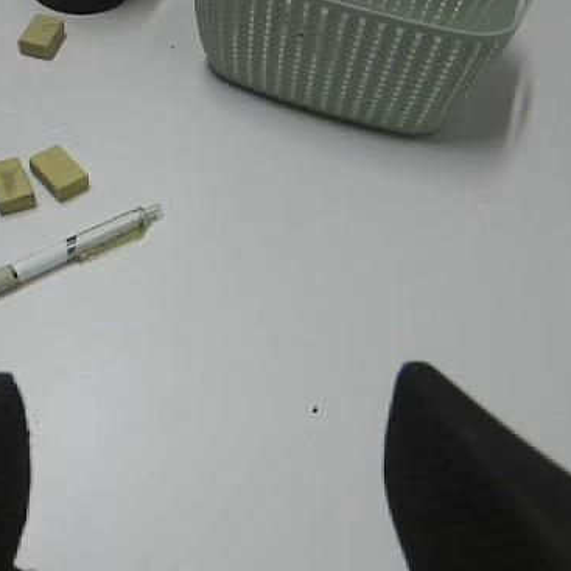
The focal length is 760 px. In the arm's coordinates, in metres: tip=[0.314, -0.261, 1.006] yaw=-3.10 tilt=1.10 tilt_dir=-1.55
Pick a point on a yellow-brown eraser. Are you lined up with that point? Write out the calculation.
Yellow-brown eraser: pixel (55, 168)
Spot straight below the gripper: below the picture
Error right in the picture ≈ -0.078 m
Error up in the picture ≈ 0.274 m
Picture right, in the arm's axes = (cos(yaw), sin(yaw)) = (cos(-3.10), sin(-3.10)) = (-0.999, -0.042)
Picture up, in the arm's axes = (-sin(yaw), cos(yaw)) = (0.042, -0.999)
Move = error right × picture right + error up × picture up = -0.078 × (-0.999, -0.042) + 0.274 × (0.042, -0.999) = (0.089, -0.270) m
Goal = tip + move = (0.314, -0.261) + (0.089, -0.270) = (0.403, -0.531) m
Length of the move = √(0.089² + (-0.270)²) = 0.284 m
Lined up (within 0.02 m)? 0.284 ≥ 0.02, so no
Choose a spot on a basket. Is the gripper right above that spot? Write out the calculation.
Basket: pixel (363, 24)
Spot straight below the gripper: below the picture
Error right in the picture ≈ 0.100 m
Error up in the picture ≈ 0.326 m
Picture right, in the arm's axes = (cos(yaw), sin(yaw)) = (cos(-3.10), sin(-3.10)) = (-0.999, -0.042)
Picture up, in the arm's axes = (-sin(yaw), cos(yaw)) = (0.042, -0.999)
Move = error right × picture right + error up × picture up = 0.100 × (-0.999, -0.042) + 0.326 × (0.042, -0.999) = (-0.086, -0.330) m
Goal = tip + move = (0.314, -0.261) + (-0.086, -0.330) = (0.228, -0.591) m
Length of the move = √((-0.086)² + (-0.330)²) = 0.341 m
Lined up (within 0.02 m)? 0.341 ≥ 0.02, so no
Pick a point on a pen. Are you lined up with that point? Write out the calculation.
Pen: pixel (125, 227)
Spot straight below the gripper: below the picture
Error right in the picture ≈ -0.035 m
Error up in the picture ≈ 0.236 m
Picture right, in the arm's axes = (cos(yaw), sin(yaw)) = (cos(-3.10), sin(-3.10)) = (-0.999, -0.042)
Picture up, in the arm's axes = (-sin(yaw), cos(yaw)) = (0.042, -0.999)
Move = error right × picture right + error up × picture up = -0.035 × (-0.999, -0.042) + 0.236 × (0.042, -0.999) = (0.045, -0.234) m
Goal = tip + move = (0.314, -0.261) + (0.045, -0.234) = (0.359, -0.495) m
Length of the move = √(0.045² + (-0.234)²) = 0.238 m
Lined up (within 0.02 m)? 0.238 ≥ 0.02, so no
